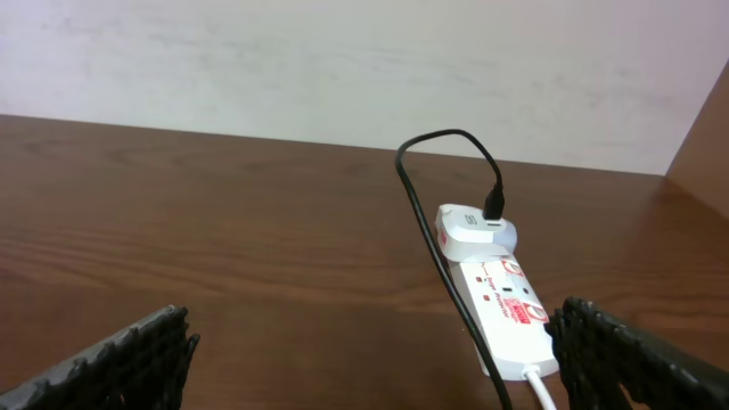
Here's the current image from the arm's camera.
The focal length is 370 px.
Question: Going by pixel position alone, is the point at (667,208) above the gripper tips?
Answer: yes

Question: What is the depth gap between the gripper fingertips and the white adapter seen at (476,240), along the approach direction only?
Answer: approximately 226 millimeters

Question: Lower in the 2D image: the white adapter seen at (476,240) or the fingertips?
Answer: the fingertips

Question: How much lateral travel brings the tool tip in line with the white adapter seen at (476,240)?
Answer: right 105 millimeters

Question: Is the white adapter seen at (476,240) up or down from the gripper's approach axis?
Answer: down

